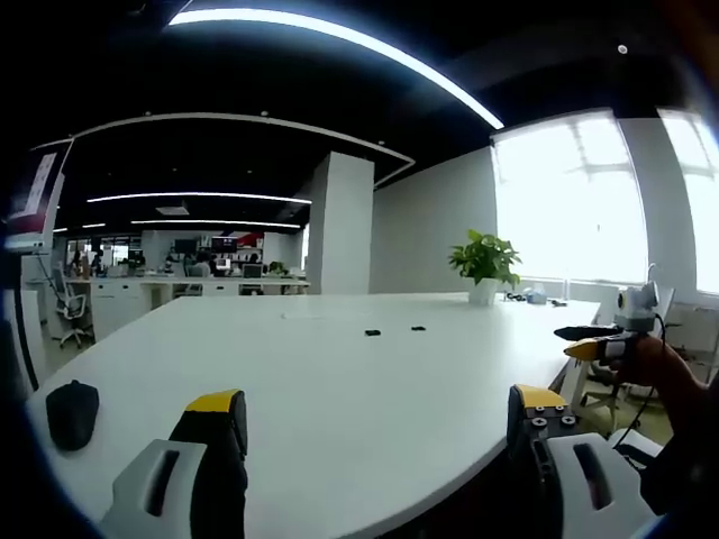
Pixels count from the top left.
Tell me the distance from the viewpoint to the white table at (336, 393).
Maybe 0.24 m.

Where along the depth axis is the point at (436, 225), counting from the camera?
It's about 2.95 m away.

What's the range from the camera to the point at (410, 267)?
3.35 m or so.

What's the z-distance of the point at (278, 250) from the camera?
It's 4.75 m away.

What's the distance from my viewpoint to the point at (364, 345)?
Around 0.42 m.

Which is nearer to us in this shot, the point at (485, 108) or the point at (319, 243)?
The point at (485, 108).

